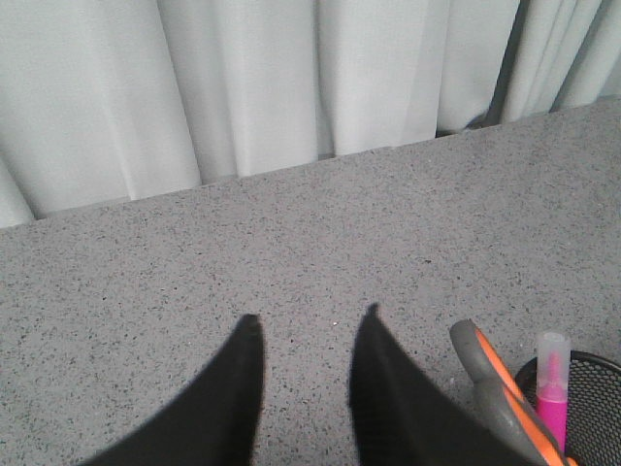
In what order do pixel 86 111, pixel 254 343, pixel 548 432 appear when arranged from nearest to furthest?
1. pixel 254 343
2. pixel 548 432
3. pixel 86 111

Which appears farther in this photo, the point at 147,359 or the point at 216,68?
the point at 216,68

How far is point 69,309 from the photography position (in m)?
0.380

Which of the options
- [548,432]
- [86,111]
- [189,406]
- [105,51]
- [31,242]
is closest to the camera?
[189,406]

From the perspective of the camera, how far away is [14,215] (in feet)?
1.433

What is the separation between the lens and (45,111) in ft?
1.305

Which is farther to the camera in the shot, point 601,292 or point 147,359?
point 601,292

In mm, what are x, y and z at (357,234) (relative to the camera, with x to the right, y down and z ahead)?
(44, 20, 453)

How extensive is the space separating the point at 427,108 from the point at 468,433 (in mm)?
504

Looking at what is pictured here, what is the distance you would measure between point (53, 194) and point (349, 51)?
312 millimetres

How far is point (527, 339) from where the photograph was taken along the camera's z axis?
1.260 feet

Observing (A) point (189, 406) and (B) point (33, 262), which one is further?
(B) point (33, 262)

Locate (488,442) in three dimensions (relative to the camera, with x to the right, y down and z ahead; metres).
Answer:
(0.025, 0.032, 0.067)

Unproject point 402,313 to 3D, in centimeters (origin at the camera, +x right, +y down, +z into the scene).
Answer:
(7.5, 8.2, 39.5)

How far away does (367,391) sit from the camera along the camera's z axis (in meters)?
0.095

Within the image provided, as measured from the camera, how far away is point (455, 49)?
0.534 meters

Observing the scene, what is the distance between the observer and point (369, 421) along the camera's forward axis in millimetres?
92

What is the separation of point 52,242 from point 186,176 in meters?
0.131

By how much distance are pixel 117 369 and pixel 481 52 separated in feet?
1.611

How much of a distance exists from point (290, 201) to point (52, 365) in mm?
244

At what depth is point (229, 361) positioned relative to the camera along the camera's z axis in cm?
8.7

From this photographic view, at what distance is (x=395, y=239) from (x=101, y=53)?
289mm

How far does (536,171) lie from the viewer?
0.534m
